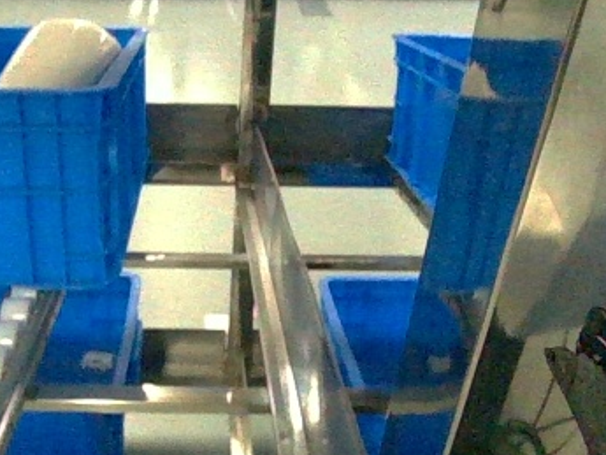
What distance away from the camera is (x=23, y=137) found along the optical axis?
0.501m

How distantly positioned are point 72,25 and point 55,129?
1.128 ft

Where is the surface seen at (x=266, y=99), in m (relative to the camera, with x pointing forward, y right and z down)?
(0.916, -0.049, -0.167)

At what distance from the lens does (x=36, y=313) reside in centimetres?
55.5

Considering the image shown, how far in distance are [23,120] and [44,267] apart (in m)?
0.122

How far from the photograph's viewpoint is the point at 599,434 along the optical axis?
102 mm

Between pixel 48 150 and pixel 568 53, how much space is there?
1.472ft

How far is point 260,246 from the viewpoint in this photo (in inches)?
27.21

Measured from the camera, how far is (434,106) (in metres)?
0.830

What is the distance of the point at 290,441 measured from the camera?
471mm

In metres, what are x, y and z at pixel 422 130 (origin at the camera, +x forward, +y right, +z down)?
(0.858, 0.139, -0.116)

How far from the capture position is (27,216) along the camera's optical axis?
0.524m

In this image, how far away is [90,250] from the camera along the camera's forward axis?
1.798 ft

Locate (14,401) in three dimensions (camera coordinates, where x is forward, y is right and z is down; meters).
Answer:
(0.472, -0.196, 0.119)

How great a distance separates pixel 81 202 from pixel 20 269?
0.245ft

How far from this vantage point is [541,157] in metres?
0.137
